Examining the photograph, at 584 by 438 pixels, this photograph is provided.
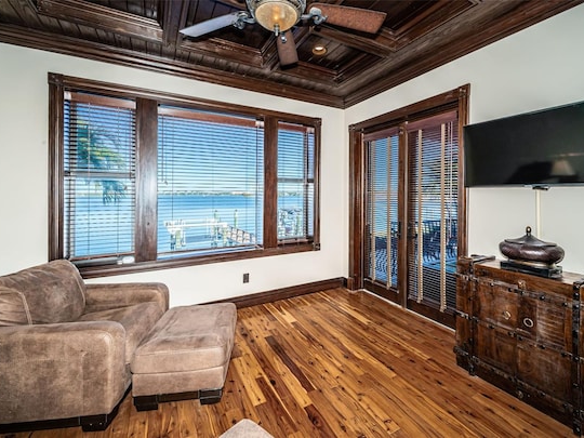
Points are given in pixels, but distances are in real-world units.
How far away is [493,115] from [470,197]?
75 cm

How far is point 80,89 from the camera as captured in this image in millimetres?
2972

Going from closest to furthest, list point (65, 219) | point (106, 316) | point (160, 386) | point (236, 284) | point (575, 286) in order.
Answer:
point (575, 286)
point (160, 386)
point (106, 316)
point (65, 219)
point (236, 284)

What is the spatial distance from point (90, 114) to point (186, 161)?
3.21 ft

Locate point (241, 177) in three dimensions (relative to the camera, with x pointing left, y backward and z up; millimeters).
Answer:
(639, -3784, 537)

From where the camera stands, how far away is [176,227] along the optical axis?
3496mm

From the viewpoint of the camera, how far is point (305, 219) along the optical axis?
14.0ft

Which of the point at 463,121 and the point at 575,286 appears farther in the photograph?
the point at 463,121

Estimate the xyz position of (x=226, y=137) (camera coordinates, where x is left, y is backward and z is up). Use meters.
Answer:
(0.81, -3.68, 1.03)

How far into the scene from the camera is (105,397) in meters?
1.77

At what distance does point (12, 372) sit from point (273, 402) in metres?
1.50

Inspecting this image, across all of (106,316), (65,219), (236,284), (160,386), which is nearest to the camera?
(160,386)

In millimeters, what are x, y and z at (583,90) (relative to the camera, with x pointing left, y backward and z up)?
(-2054, -1857, 906)

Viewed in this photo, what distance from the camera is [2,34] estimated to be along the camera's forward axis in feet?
8.86

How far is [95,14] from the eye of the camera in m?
2.61

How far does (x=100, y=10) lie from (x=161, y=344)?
2.82 m

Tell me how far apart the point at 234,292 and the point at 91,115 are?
247 centimetres

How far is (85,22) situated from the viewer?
2.62 metres

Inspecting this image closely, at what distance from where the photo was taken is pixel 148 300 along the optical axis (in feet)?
8.65

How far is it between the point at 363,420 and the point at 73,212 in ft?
10.5

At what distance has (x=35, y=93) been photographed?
111 inches

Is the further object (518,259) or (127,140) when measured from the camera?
(127,140)

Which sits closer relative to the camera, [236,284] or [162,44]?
[162,44]
